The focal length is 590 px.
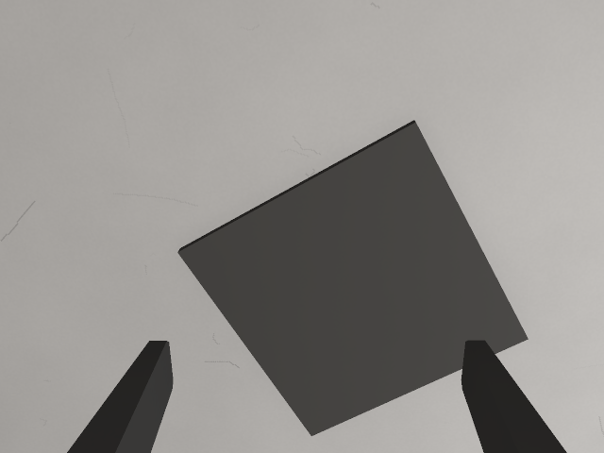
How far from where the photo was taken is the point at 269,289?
0.522 feet

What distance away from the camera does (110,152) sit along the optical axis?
0.150m

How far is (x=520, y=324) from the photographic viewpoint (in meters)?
0.159

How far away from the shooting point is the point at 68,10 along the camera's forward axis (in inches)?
5.42

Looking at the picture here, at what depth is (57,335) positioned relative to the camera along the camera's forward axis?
17.1 cm

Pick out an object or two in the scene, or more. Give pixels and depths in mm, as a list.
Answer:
- tile (356,282): 157 mm

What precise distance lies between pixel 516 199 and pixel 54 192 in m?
0.119

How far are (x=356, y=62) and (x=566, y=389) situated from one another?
0.112 meters

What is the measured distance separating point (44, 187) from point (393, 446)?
0.409ft

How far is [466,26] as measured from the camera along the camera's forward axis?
0.134 meters

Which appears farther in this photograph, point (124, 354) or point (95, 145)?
point (124, 354)

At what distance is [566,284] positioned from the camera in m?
0.157

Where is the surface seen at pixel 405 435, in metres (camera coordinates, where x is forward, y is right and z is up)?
(0.179, 0.032, -0.064)

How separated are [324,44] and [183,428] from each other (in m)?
0.120

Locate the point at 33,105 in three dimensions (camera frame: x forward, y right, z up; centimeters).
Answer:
(14.6, -6.5, 2.9)

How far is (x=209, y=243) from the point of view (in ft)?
0.508
